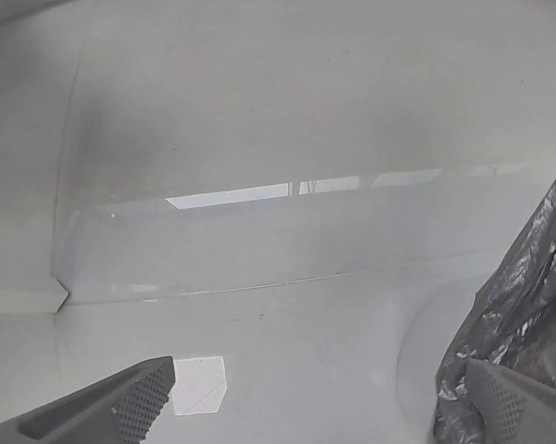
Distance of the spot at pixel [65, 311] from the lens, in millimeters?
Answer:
281
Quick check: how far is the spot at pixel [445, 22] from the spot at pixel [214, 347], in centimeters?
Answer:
50.6
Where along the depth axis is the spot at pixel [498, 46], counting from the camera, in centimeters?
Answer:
35.2
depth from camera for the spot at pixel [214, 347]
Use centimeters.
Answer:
27.2
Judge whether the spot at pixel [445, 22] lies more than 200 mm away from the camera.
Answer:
yes
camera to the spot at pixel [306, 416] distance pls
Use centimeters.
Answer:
25.5
